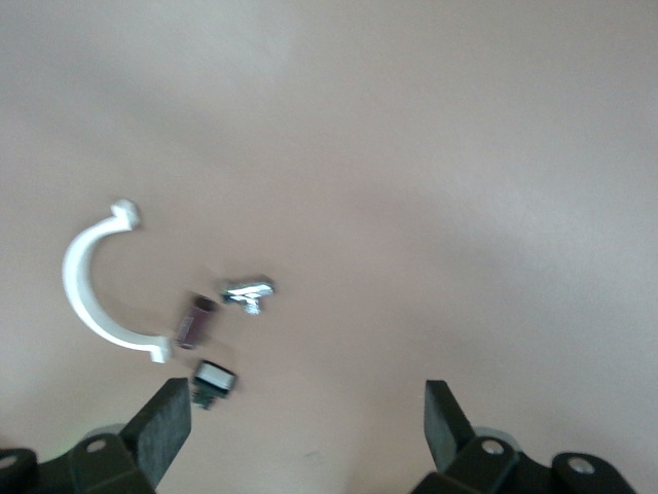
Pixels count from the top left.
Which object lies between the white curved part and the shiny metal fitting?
A dark, brownish-purple cylindrical piece lies between them.
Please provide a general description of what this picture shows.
The picture shows a white curved part, a dark cylindrical piece, a shiny metal fitting and a small black component with a pale top on a plain surface, with the dark fingers of a gripper at the lower edge.
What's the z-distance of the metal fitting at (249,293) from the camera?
18 inches
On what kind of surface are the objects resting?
A plain, pale beige-grey surface.
